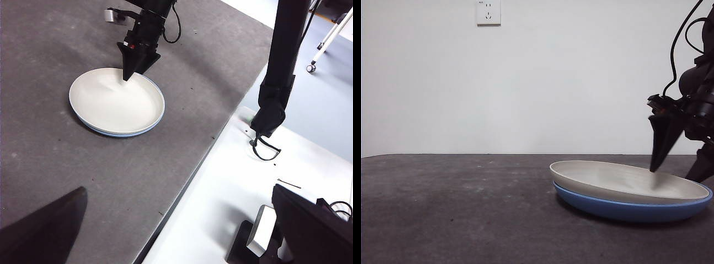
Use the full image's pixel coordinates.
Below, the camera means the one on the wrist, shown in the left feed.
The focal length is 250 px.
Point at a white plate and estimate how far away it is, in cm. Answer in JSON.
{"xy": [113, 105], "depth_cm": 57.1}
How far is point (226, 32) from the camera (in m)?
0.875
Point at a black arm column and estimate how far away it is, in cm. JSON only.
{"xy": [279, 72], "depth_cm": 50.3}
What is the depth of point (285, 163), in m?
0.587
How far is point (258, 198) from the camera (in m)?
0.519
